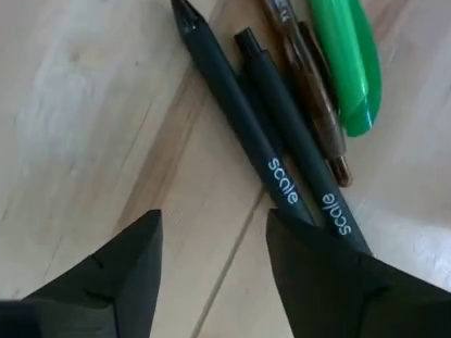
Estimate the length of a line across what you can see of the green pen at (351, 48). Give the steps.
True size: about 1.8 cm
Endpoints: (325, 56), (373, 42)
Size in the image = sqrt((373 - 325)^2 + (56 - 42)^2) = 50 px
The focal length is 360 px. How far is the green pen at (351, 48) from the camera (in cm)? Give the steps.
Distance = focal length * true size / size in the image = 360 * 1.8 / 50 = 13.0 cm
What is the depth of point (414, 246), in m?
0.149
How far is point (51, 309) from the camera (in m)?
0.035
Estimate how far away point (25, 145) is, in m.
0.117
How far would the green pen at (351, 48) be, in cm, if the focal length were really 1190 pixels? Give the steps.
Distance = focal length * true size / size in the image = 1190 * 1.8 / 50 = 42.8 cm
